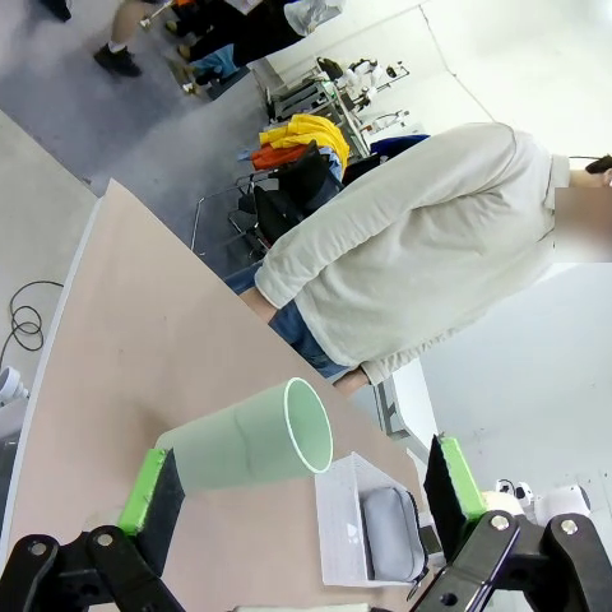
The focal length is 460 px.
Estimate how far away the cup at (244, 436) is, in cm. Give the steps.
Physical size ≈ 7.5 cm
Edges: (231, 406), (265, 483)
Size in the image = √((265 − 231)² + (483 − 406)²) = 84 px
Depth = focal length × physical size / size in the image = 460 × 7.5 / 84 = 41.1 cm
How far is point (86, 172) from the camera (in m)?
1.828
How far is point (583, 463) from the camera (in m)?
3.066
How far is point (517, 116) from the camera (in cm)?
411.6
